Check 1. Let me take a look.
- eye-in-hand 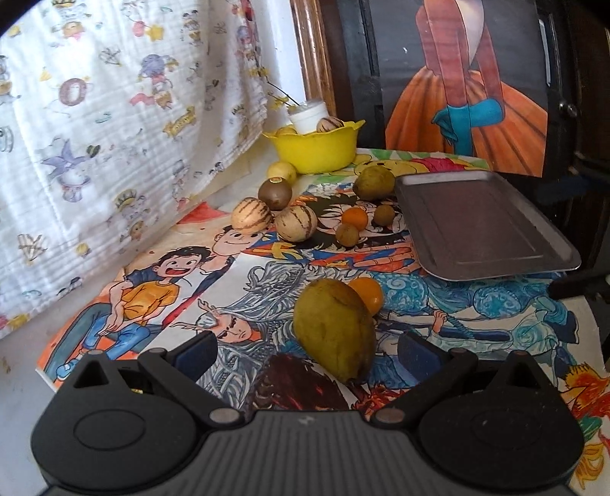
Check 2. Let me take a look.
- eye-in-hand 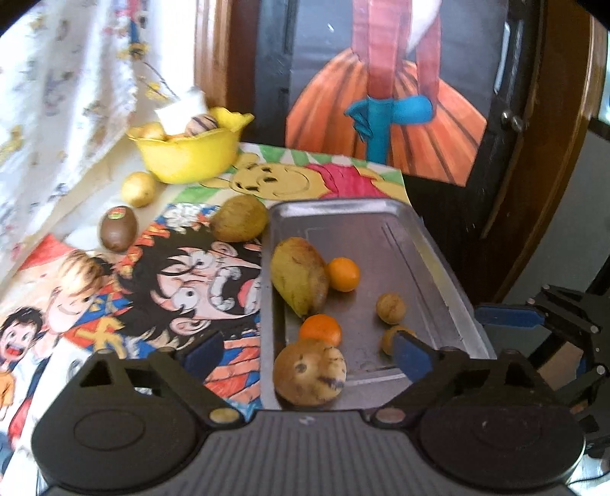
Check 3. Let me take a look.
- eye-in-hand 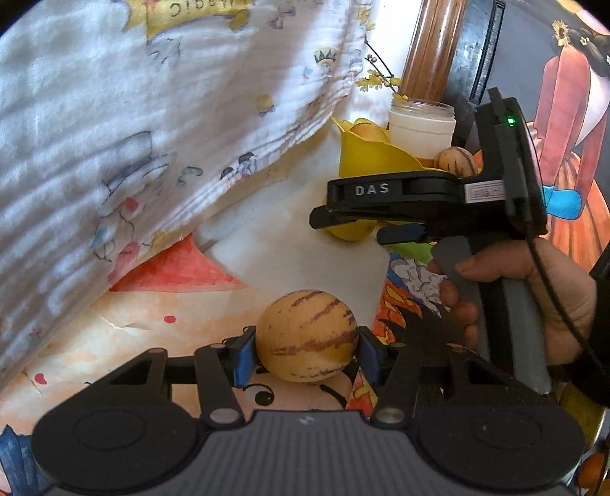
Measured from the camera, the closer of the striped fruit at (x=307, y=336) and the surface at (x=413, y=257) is the striped fruit at (x=307, y=336).
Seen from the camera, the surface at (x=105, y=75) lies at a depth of 5.2cm.
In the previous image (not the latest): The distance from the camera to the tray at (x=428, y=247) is 31.6cm.
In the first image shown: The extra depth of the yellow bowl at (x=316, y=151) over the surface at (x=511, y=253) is 26.4cm.
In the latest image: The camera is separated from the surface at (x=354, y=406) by 14.4cm.
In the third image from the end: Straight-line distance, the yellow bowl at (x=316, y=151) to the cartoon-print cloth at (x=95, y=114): 40.2cm.
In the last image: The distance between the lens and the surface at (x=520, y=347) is 12.3cm.
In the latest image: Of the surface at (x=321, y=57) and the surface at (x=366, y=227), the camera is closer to the surface at (x=321, y=57).
